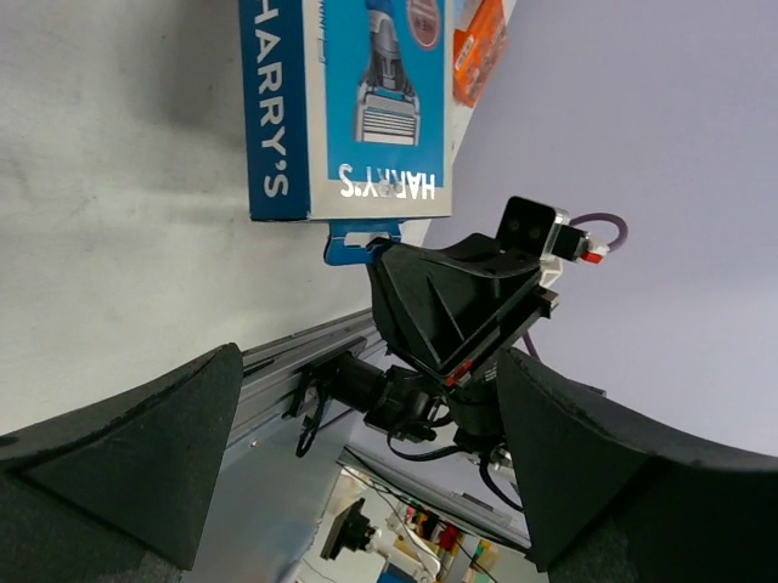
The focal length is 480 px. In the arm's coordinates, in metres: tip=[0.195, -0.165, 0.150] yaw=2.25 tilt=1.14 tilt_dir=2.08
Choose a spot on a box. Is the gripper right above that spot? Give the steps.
Box: pixel (347, 78)
Spot straight below the gripper: (45, 204)
Gap right in the image ≈ 0.089 m
Gap up in the image ≈ 0.022 m
Image right, in the arm's axes = (cos(yaw), sin(yaw)) = (cos(2.25), sin(2.25)) = (-0.628, 0.778)
Image up, in the arm's axes = (-sin(yaw), cos(yaw)) = (-0.778, -0.628)
Move = gap right · image right + gap up · image up = 0.089 · (-0.628, 0.778) + 0.022 · (-0.778, -0.628) = (-0.073, 0.055) m
Target = tip + move = (0.195, -0.165) + (-0.073, 0.055) = (0.122, -0.110) m
Length of the move = √((-0.073)² + 0.055²) = 0.091 m
Lined up (within 0.02 m)? 0.091 ≥ 0.02, so no
